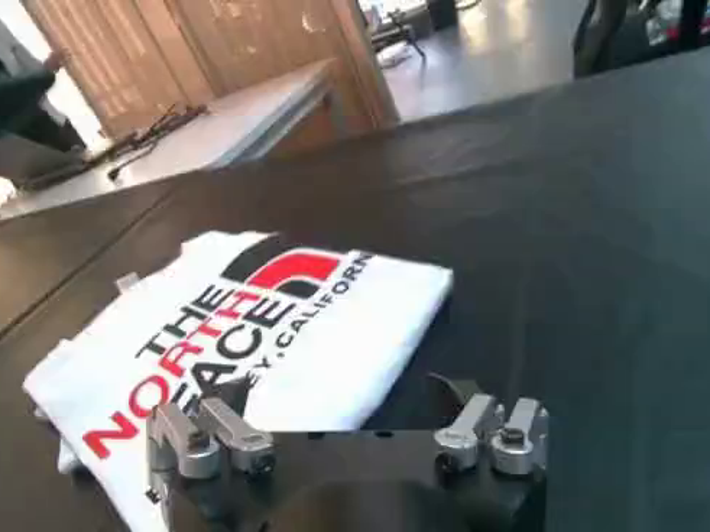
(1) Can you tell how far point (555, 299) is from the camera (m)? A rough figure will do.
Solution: 0.31 meters
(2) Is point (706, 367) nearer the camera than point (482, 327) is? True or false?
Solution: True
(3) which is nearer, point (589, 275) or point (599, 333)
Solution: Point (599, 333)
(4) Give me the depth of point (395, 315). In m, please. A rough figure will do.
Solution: 0.31 meters
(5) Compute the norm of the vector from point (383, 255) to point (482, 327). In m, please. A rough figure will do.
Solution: 0.14 meters
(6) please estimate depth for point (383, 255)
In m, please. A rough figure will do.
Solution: 0.43 meters
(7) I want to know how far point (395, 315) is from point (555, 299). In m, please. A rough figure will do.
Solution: 0.10 meters
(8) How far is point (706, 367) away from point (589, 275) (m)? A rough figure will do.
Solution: 0.09 meters
